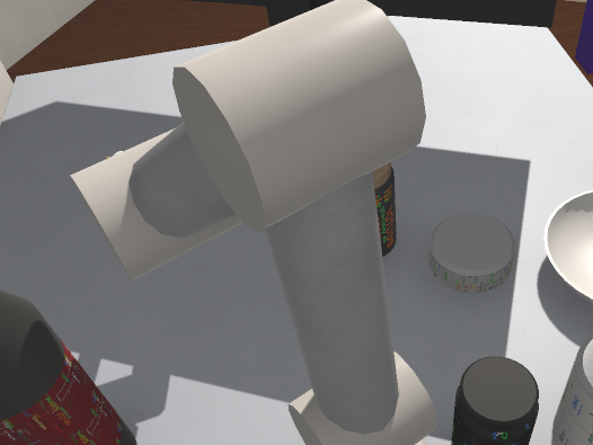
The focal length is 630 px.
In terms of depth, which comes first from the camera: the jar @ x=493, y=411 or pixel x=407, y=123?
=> pixel x=407, y=123
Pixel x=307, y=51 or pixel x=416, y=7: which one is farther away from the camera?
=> pixel x=416, y=7
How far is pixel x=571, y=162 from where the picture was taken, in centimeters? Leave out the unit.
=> 72.3
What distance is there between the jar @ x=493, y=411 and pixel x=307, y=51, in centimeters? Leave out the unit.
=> 29.3
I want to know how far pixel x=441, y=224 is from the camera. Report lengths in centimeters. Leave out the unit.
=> 63.6
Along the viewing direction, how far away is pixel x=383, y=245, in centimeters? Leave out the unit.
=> 64.4
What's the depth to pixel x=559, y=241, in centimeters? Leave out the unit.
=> 62.0
